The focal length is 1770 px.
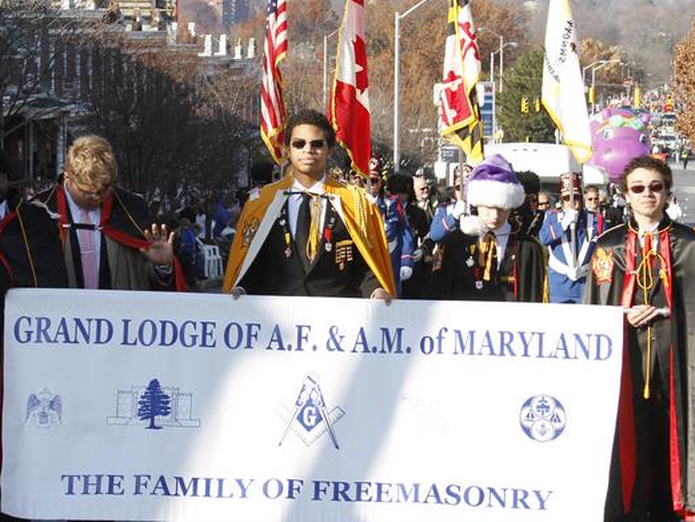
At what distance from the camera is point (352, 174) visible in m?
20.9

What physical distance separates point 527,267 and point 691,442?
4.19 feet

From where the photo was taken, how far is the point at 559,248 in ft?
37.2

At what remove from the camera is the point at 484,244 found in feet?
27.1

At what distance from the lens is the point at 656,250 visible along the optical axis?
294 inches

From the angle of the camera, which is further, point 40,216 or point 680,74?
point 680,74

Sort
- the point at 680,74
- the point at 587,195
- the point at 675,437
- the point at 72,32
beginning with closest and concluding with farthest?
the point at 675,437 < the point at 587,195 < the point at 72,32 < the point at 680,74

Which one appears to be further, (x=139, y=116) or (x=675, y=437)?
(x=139, y=116)

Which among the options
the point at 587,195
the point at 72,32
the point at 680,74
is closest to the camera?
the point at 587,195

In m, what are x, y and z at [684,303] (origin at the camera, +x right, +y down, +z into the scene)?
(1.40, 0.18, 7.43)

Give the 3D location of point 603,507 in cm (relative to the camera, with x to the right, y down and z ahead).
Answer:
(107, 103, 745)

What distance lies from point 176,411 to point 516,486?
1.47 meters

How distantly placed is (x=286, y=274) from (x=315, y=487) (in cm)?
94

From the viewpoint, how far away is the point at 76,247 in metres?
7.77

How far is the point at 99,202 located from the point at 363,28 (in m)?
12.2

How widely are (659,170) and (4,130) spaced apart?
2680cm

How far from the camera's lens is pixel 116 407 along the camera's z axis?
298 inches

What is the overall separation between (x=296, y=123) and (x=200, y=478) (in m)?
1.60

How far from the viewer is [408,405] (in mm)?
7513

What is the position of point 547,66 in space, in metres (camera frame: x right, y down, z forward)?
(2.06, -2.01, 18.24)

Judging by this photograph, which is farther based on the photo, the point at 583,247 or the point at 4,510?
the point at 583,247

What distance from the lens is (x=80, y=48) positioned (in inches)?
1468

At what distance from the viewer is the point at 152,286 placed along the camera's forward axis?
7941mm
